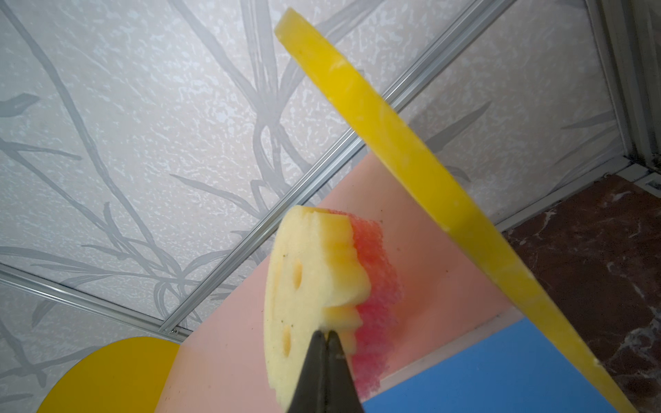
| camera-to-spot at (449, 129) distance (cm) | 41.9 |
| lens-to-spot at (198, 361) distance (cm) | 33.3 |
| farther object (the spot at (46, 367) | the spot at (140, 148)) | spot at (46, 367) |
| closest between the spot at (486, 299) and the spot at (87, 307) | spot at (486, 299) |
| the spot at (172, 178) camera depth (cm) | 47.6 |
| estimated 3D distance, the spot at (46, 367) to the spot at (198, 361) (cm) | 61.6 |
